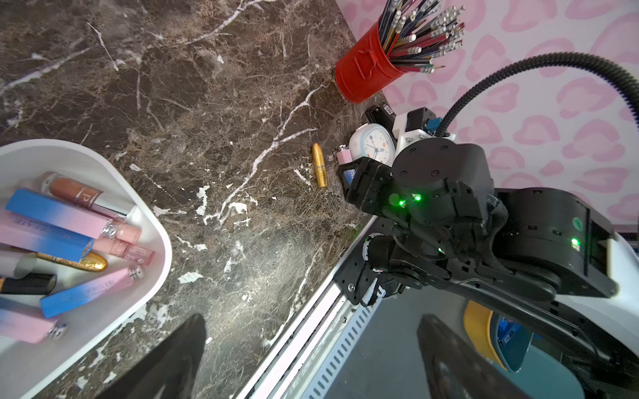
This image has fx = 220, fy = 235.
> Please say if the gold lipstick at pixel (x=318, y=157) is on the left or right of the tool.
Right
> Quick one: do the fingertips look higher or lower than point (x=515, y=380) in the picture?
Higher
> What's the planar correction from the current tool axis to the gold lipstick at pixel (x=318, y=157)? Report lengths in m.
Right: 0.012 m, down: 0.029 m
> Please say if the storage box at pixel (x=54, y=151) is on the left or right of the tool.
Left
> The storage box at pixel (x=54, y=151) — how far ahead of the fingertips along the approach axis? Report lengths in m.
0.136 m
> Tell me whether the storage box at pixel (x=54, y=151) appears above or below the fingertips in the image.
Above
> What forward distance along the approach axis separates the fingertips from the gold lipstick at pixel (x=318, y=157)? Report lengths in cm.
32.1 cm
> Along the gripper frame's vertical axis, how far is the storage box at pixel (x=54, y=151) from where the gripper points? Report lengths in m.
Up: 0.033 m
